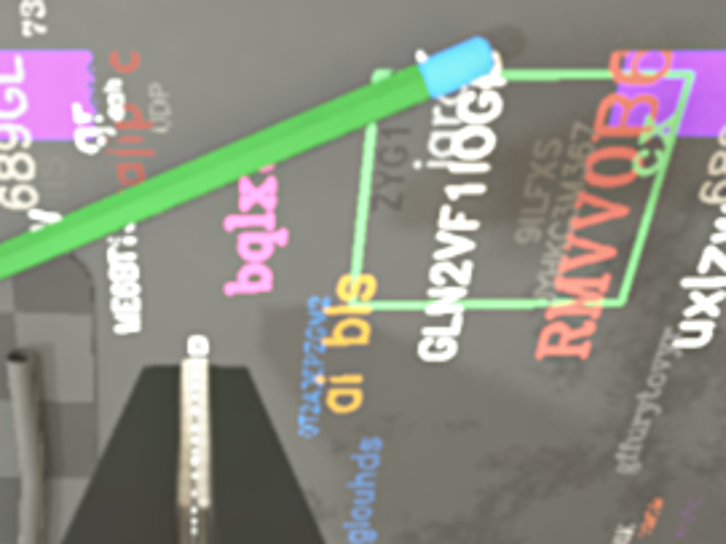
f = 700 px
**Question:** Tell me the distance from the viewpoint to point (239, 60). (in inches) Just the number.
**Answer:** 5.3

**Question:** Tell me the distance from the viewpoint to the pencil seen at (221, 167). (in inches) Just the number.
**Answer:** 5.4

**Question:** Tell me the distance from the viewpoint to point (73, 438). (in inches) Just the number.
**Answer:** 6.8

